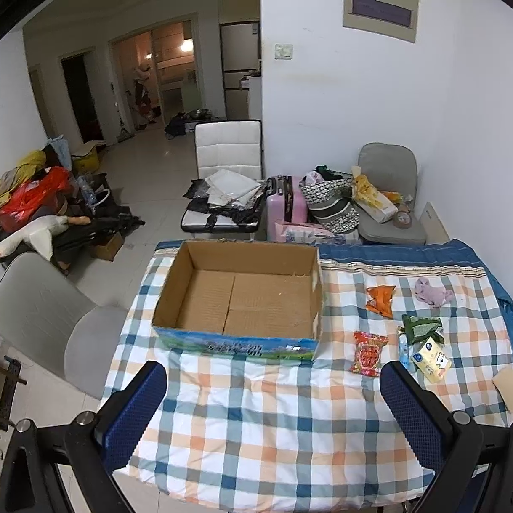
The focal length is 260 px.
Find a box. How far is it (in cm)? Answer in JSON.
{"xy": [250, 299], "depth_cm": 62.8}
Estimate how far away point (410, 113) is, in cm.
102.1
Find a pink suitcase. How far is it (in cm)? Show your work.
Location: (285, 204)
Edges: (266, 208), (307, 208)
Size in the image = 307 - 266 = 41 px
Real size ≈ 21.8 cm
Distance = focal length × real size / size in the image = 260 × 21.8 / 41 = 138.2 cm
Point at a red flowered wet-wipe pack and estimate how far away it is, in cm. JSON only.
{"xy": [370, 344], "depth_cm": 54.0}
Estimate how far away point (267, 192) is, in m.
1.337
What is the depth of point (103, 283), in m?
1.573
